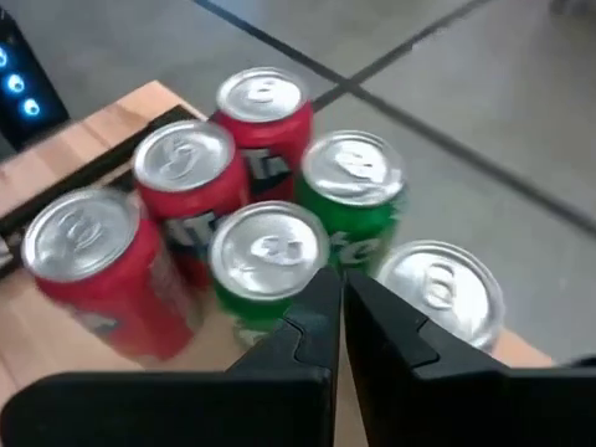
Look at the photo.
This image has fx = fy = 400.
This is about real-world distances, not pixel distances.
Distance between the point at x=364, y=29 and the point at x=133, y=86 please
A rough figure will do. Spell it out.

one hundred thirty centimetres

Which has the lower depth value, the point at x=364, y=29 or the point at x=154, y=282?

the point at x=154, y=282

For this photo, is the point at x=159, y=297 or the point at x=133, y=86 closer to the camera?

the point at x=159, y=297

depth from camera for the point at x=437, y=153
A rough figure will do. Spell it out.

one hundred seventy-one centimetres

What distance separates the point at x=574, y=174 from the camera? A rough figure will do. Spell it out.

one hundred sixty centimetres

